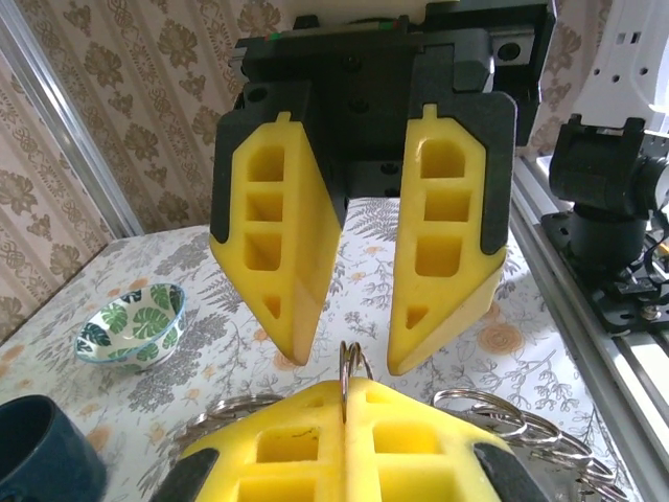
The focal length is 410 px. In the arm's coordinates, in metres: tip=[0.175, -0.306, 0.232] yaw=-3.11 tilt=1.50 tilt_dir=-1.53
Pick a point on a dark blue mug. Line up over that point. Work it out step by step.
Dark blue mug: pixel (49, 464)
Where the gripper would land: below the image
Offset right in the image: about -0.252 m
Offset up in the image: about 0.110 m
Image right, in the arm's axes = (cos(yaw), sin(yaw)) = (cos(-3.11), sin(-3.11)) = (-1.000, -0.032)
Image up, in the arm's axes = (-sin(yaw), cos(yaw)) = (0.032, -1.000)
Move = offset right * image right + offset up * image up = -0.252 * (-1.000, -0.032) + 0.110 * (0.032, -1.000) = (0.256, -0.102) m
New position = tip + move = (0.175, -0.306) + (0.256, -0.102) = (0.431, -0.408) m
Distance to move = sqrt(0.256^2 + (-0.102)^2) = 0.276 m
Already lined up (within 0.02 m)? 0.276 >= 0.02, so no
